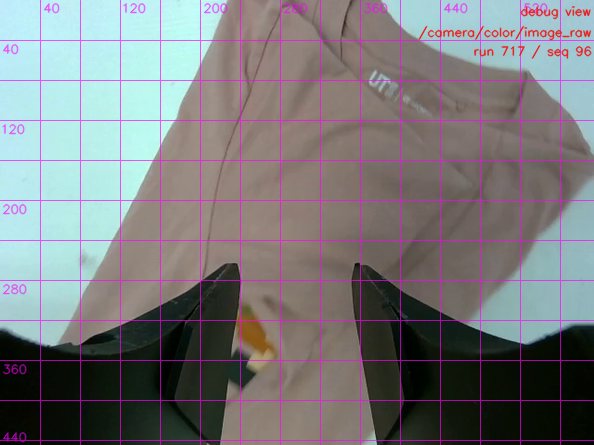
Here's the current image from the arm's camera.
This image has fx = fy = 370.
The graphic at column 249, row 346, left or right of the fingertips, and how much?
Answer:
Close to 36 mm to the left.
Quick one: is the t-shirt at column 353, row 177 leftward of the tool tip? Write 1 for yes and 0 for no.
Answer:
0
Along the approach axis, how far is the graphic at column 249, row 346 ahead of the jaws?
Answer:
Roughly 35 mm ahead of the tips.
